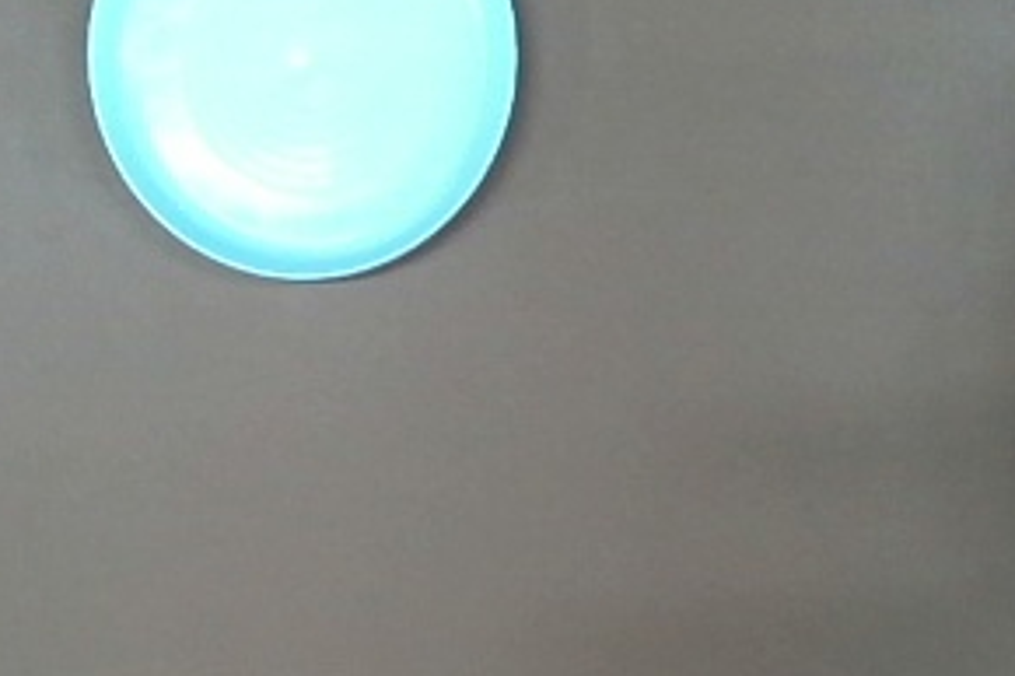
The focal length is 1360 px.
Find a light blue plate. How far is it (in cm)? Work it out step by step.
Location: (302, 22)
Endpoints: (89, 56), (516, 56)
Size in pixels = 516 - 89 = 427 px
True size ~ 18.4 cm
Distance from the camera = focal length * true size / size in pixels = 1360 * 18.4 / 427 = 58.6 cm
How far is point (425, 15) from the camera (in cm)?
58.4
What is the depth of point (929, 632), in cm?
63.5
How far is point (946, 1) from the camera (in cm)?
58.4
